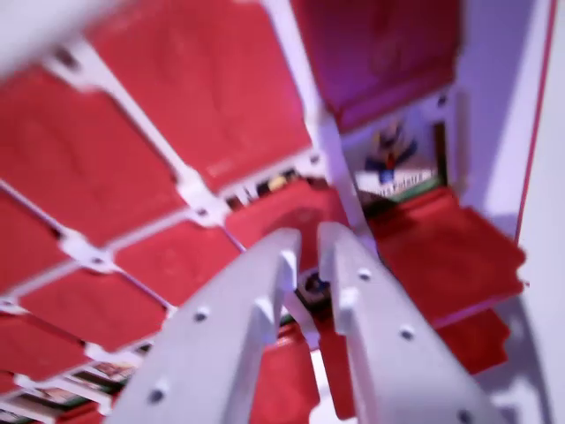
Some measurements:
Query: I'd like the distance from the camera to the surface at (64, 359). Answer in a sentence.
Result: In this image, the depth of the surface at (64, 359) is roughly 9.9 centimetres.
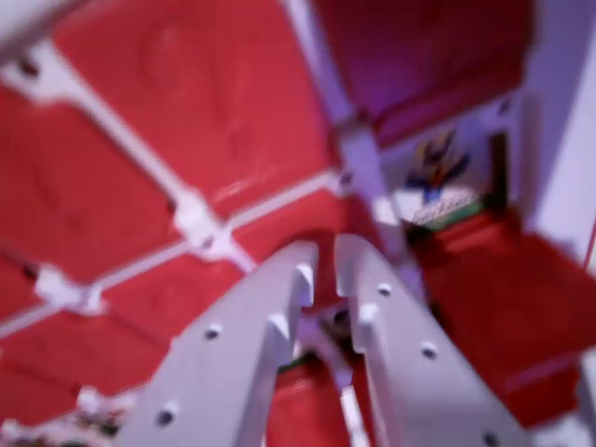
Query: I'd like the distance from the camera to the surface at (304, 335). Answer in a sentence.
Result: In this image, the depth of the surface at (304, 335) is roughly 9.6 centimetres.
